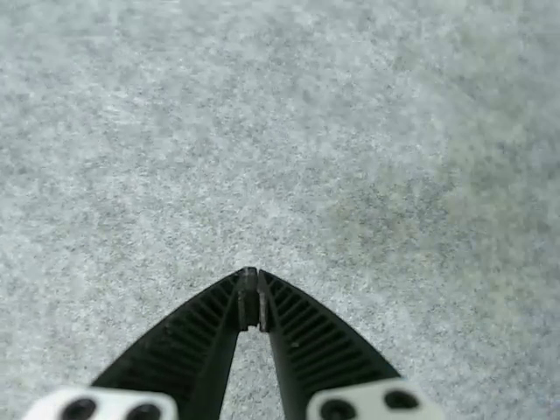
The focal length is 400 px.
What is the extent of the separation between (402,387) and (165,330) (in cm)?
5.5

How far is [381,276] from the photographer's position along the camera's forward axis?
0.613ft

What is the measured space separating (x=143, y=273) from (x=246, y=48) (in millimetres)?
114

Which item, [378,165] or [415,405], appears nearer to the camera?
[415,405]

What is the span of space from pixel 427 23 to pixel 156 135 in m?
0.122

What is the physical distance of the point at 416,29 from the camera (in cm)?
16.0

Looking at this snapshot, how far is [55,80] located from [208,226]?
3.59 inches

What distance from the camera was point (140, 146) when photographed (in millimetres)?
178

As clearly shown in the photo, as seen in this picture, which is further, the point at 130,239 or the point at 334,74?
the point at 130,239

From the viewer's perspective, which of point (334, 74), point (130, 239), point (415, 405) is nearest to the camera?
point (415, 405)

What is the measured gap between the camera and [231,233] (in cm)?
18.6

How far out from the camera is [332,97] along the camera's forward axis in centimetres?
16.8

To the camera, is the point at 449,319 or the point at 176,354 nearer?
the point at 176,354

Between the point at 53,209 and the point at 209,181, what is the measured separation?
7.6 centimetres

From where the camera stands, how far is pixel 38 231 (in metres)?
0.191

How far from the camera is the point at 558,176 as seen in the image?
17.1cm

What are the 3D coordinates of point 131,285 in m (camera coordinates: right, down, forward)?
(-0.068, 0.039, 0.195)

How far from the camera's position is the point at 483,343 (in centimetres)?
19.2

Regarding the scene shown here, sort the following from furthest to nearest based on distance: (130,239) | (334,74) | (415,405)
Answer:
(130,239) > (334,74) > (415,405)

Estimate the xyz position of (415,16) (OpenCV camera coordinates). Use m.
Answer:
(0.057, -0.076, 0.159)

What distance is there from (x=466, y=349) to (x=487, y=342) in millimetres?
10

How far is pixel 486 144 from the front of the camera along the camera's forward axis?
0.170 meters

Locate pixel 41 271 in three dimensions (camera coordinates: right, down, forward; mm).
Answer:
(-112, 32, 196)
